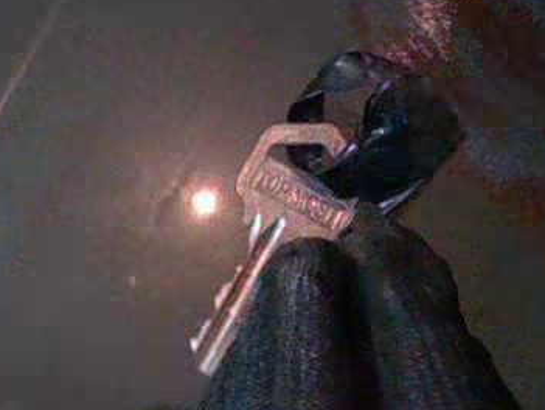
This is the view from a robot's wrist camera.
Which is the closer of the two, the point at (406, 403) or the point at (364, 152)?

point at (406, 403)

Tell me how far into the scene the point at (348, 177) sits, measured from the camera. In cm, please. Leave out the unit.

11.8

How far is the point at (239, 288) from where the picture was taken? In cm, please. Leave out the unit.

10.9

Out of the point at (250, 207) and the point at (395, 379), which one is the farther away?

point at (250, 207)

